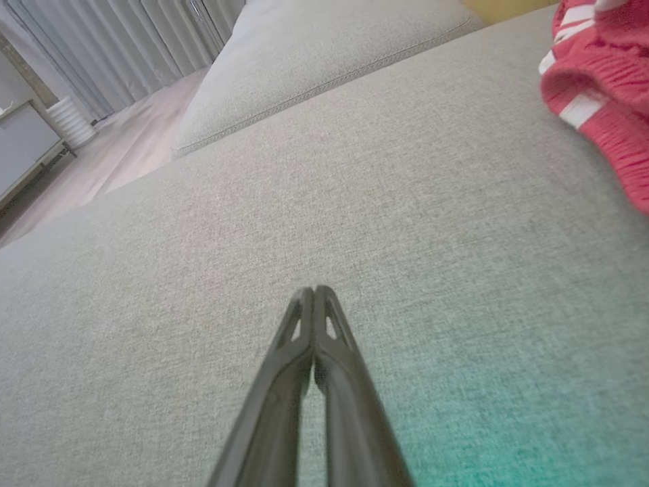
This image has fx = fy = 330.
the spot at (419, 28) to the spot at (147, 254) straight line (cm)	49.1
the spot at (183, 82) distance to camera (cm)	305.1
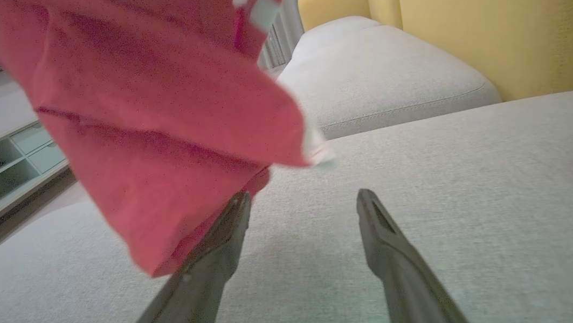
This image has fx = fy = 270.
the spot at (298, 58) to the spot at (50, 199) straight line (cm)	194.0
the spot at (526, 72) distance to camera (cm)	44.2
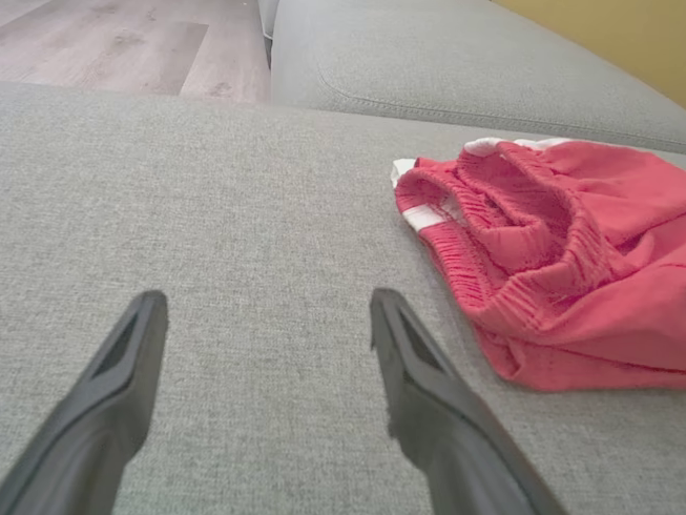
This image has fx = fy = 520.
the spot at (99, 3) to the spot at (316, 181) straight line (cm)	242.4
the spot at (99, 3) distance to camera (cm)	216.9
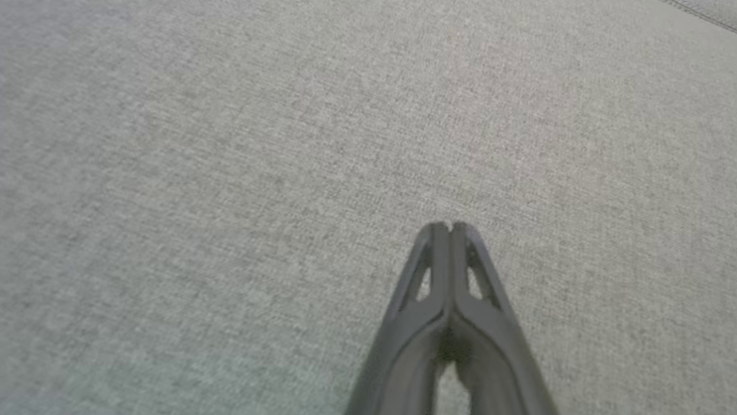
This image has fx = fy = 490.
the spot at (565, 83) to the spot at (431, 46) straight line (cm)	6.1
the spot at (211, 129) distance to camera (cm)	15.6
